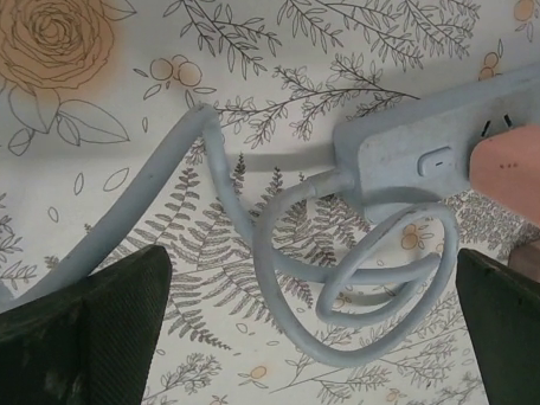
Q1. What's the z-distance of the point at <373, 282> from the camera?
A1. About 19.7 cm.

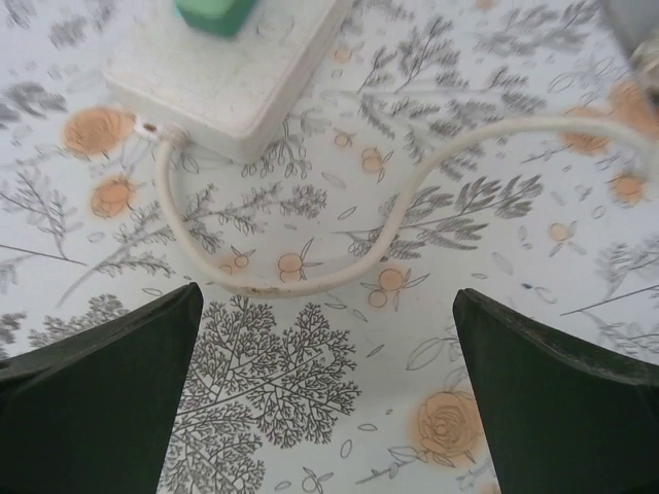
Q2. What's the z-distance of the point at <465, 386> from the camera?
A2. About 17.9 cm.

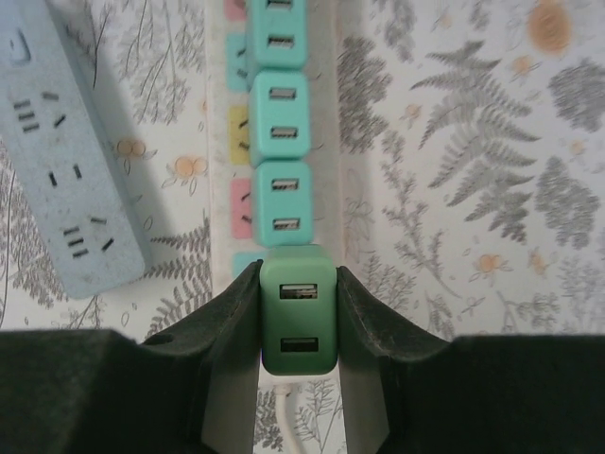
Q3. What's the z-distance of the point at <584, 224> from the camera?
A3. About 29.4 cm.

